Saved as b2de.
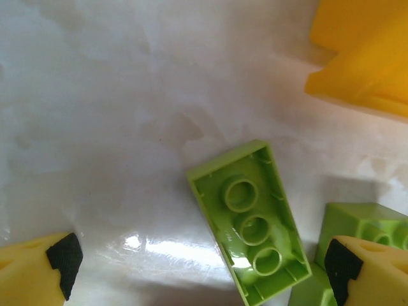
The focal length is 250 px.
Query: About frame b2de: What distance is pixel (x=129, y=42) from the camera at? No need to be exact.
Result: about 0.09 m
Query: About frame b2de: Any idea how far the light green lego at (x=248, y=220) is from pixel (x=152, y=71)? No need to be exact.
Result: about 0.07 m
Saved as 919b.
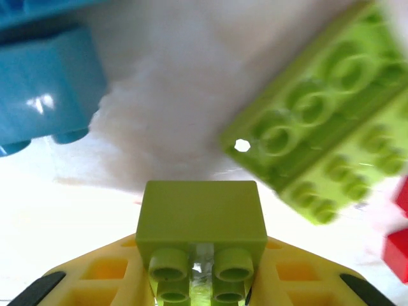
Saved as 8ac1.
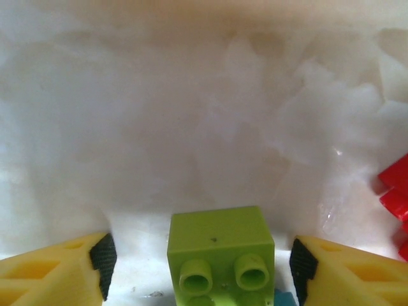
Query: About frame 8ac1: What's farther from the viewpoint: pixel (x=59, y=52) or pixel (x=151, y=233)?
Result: pixel (x=151, y=233)
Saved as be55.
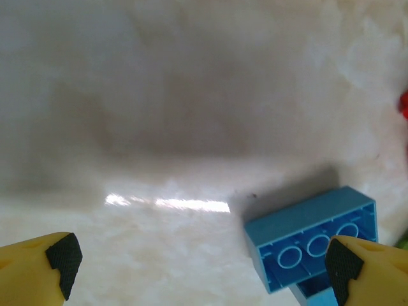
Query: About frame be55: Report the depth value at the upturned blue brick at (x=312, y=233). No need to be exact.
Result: about 0.12 m
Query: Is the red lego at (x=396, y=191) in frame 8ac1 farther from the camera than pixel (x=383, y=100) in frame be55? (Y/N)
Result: N
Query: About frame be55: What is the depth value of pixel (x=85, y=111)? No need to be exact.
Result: about 0.11 m
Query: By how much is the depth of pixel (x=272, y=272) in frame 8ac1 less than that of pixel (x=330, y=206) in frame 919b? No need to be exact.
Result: 0.03 m
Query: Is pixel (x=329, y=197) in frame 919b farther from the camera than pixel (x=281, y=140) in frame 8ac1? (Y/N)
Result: Y
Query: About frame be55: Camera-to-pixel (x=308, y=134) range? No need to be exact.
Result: about 0.13 m
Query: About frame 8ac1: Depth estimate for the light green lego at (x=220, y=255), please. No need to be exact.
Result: about 0.07 m
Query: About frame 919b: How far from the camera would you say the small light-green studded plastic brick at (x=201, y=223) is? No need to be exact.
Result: about 0.07 m
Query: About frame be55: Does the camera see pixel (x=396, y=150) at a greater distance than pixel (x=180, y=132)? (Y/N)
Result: Y
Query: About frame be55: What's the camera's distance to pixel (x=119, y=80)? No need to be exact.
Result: about 0.11 m
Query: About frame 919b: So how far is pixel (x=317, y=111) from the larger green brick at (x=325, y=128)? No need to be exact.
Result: about 0.01 m
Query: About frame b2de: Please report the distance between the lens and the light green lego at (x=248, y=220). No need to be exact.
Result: about 0.10 m
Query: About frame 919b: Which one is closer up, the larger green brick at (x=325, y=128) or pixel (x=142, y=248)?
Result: pixel (x=142, y=248)
